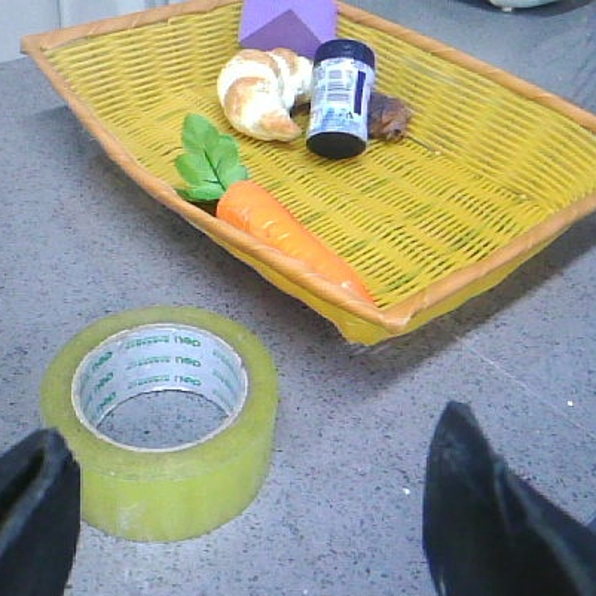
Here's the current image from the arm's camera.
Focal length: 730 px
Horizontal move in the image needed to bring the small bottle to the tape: left.
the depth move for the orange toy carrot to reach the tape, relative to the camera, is closer
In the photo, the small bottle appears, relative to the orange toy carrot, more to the right.
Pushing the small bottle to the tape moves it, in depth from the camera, closer
